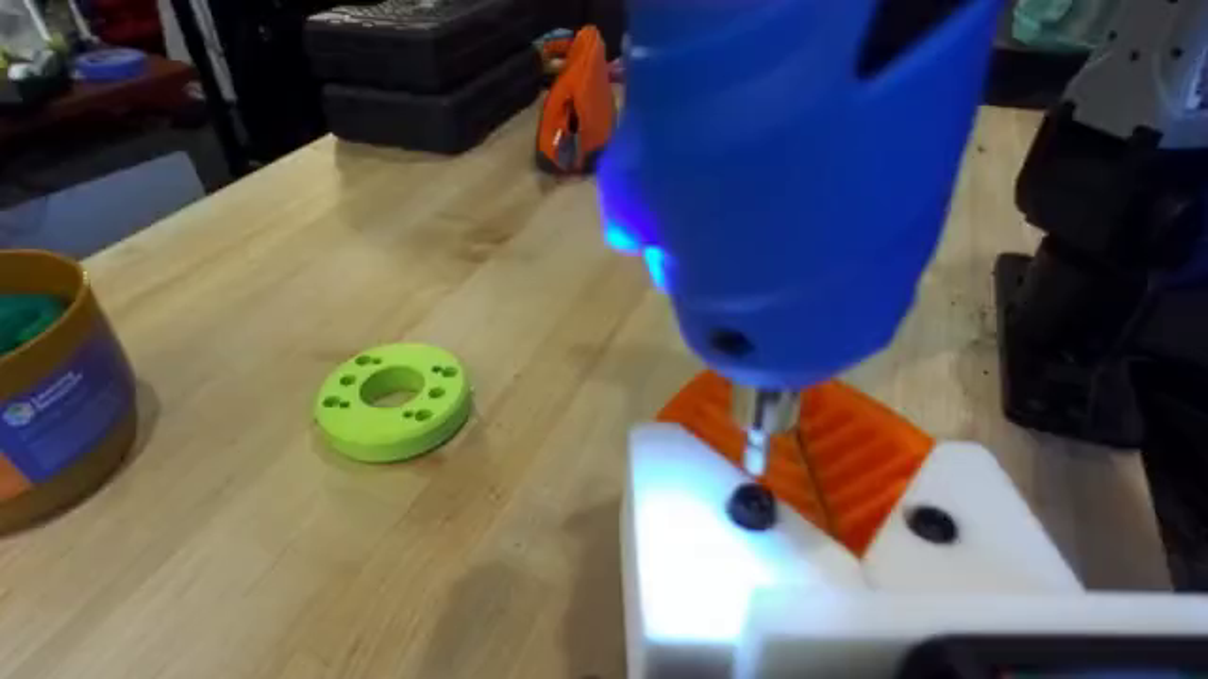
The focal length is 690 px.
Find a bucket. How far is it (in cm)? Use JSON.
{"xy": [57, 385], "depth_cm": 33.1}
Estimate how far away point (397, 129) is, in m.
0.730
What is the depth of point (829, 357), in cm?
9.7
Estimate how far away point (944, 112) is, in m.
0.076
